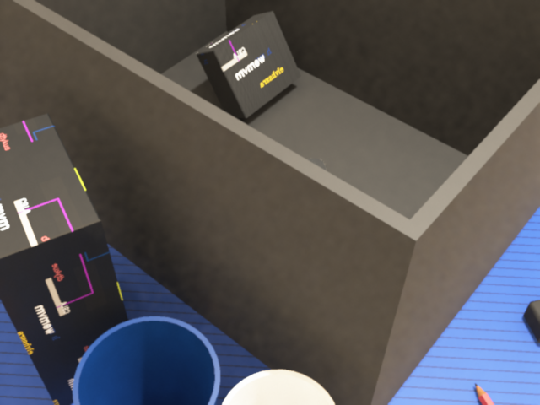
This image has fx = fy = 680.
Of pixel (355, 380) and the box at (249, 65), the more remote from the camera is the box at (249, 65).
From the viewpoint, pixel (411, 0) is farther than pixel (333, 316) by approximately 19 centimeters.
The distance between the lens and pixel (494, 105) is 60 centimeters.
